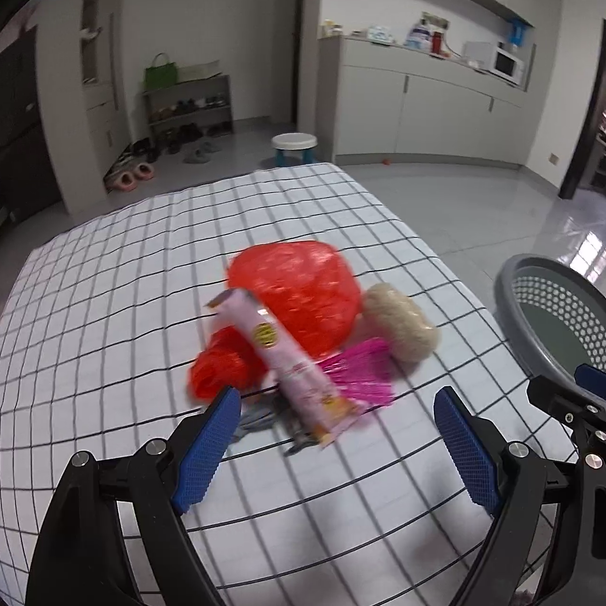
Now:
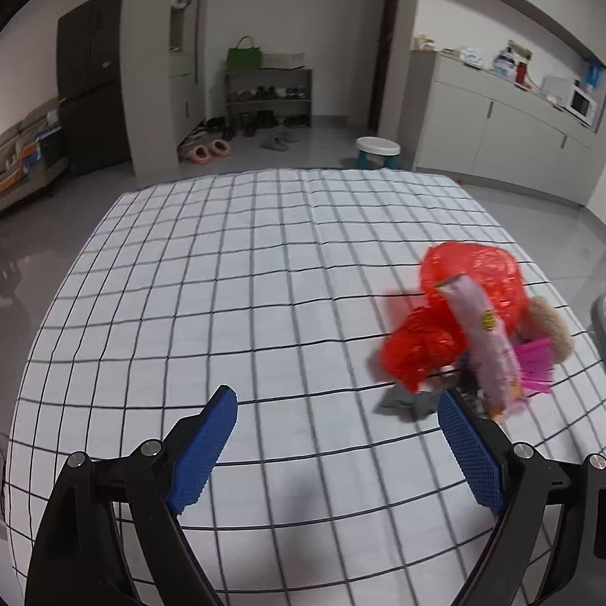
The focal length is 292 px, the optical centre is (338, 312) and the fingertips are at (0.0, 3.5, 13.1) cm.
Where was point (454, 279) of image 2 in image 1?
[228, 295]
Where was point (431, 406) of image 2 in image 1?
[242, 428]
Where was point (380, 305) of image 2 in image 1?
[205, 326]
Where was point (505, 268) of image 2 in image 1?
[306, 266]
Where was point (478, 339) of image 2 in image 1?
[264, 357]
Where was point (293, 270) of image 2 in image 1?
[138, 305]
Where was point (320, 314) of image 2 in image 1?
[152, 345]
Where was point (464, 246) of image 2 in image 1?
[254, 251]
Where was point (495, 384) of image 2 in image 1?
[301, 404]
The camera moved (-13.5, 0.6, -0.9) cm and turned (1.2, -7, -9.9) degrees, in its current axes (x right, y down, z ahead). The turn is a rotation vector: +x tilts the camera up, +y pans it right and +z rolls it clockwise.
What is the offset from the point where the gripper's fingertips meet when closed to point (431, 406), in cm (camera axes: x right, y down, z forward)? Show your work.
In image 1: (242, 428)
Lens distortion: too large to triangulate
Depth by eye ≈ 20.2 cm
Right of the camera ≈ 7.0 cm
Down from the camera ≈ 7.0 cm
Offset = (right, down, depth) − fingertips = (7.0, 7.0, 20.2) − (0.0, 3.5, 13.1) = (7.0, 3.5, 7.1) cm
Would closing now pinch that exact spot? no
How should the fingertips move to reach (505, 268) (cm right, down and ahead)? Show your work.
In image 1: (306, 266)
Lens distortion: too large to triangulate
Depth by eye ≈ 21.9 cm
Right of the camera ≈ 14.3 cm
Down from the camera ≈ -3.7 cm
Offset = (right, down, depth) − fingertips = (14.3, -3.7, 21.9) − (0.0, 3.5, 13.1) = (14.3, -7.2, 8.8) cm
Would closing now pinch that exact spot? no
